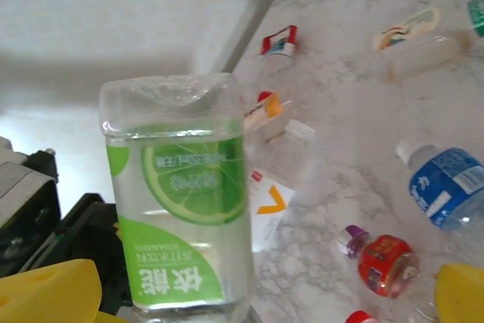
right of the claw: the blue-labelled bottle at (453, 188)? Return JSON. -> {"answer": true}
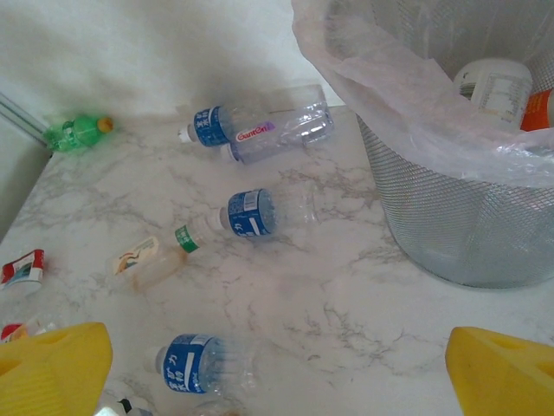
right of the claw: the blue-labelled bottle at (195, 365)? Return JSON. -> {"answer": false}
